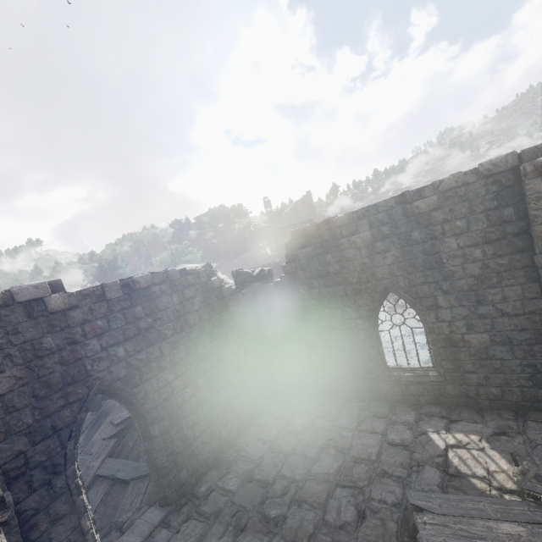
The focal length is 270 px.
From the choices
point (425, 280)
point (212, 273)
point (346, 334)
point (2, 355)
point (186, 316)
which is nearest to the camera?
point (2, 355)

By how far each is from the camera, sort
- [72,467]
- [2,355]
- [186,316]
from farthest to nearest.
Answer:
1. [186,316]
2. [72,467]
3. [2,355]

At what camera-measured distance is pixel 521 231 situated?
6.84m

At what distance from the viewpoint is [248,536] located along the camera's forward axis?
6336 millimetres

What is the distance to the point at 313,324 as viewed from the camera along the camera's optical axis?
1075cm

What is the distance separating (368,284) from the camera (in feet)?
30.1

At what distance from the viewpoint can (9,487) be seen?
5180 mm

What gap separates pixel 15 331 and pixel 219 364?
19.0ft

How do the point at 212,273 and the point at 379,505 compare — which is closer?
the point at 379,505

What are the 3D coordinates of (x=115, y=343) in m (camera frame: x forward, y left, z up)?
(7.14, 4.10, -1.91)

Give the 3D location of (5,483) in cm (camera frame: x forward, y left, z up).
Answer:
(498, 488, -390)

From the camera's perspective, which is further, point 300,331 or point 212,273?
point 212,273

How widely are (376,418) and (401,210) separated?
269 inches

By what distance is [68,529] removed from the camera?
18.8ft

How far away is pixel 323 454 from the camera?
8.16 meters

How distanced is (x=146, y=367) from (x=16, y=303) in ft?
11.1

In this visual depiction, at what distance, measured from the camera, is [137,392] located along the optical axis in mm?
7383

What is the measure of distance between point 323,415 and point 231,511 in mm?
4185

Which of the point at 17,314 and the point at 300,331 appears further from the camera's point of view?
the point at 300,331

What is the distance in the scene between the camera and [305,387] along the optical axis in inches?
455

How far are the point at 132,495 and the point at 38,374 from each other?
5.46m

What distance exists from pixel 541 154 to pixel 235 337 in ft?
33.6

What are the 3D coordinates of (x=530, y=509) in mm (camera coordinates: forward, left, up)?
(5000, -4789, -4398)
